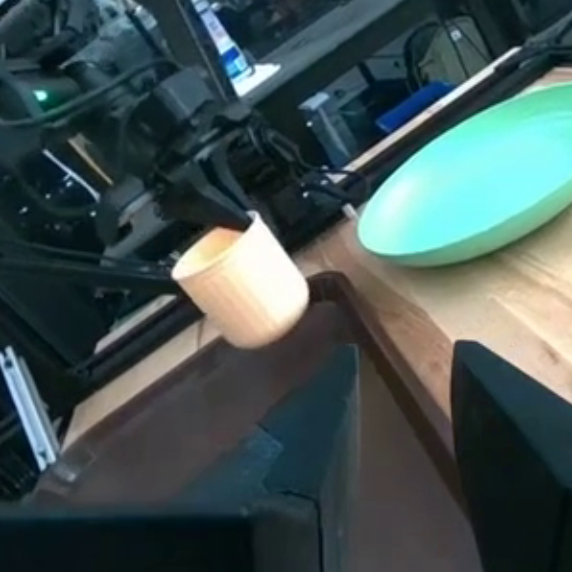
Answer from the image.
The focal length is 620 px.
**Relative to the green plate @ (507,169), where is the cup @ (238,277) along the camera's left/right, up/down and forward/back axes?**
left: 9.4 inches; down: 3.9 inches; back: 4.6 inches

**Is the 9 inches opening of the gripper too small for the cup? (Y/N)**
N

